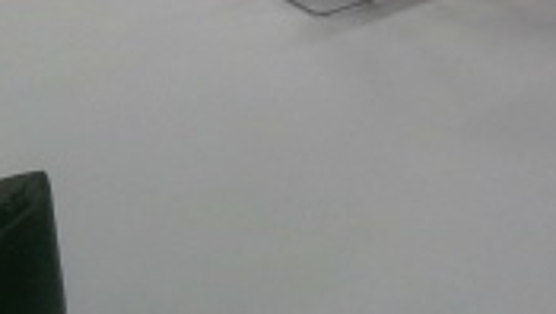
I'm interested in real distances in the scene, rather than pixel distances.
The point at (x=446, y=122) lies at a distance from the point at (x=322, y=223) of about 9.0 cm.
Along the camera's viewing axis, the point at (x=290, y=280) is 22.5 cm out.
In camera coordinates, the point at (x=322, y=223) has a depth of 24.8 cm.
In the real scene, the point at (x=525, y=84) and the point at (x=427, y=233) are separated by 12.6 cm, point to point.
The camera depth at the point at (x=446, y=122) is 30.3 cm.
The point at (x=4, y=96) sits 31.4 cm from the camera.
The distance between the camera and the point at (x=525, y=84) comes out to 33.0 cm.
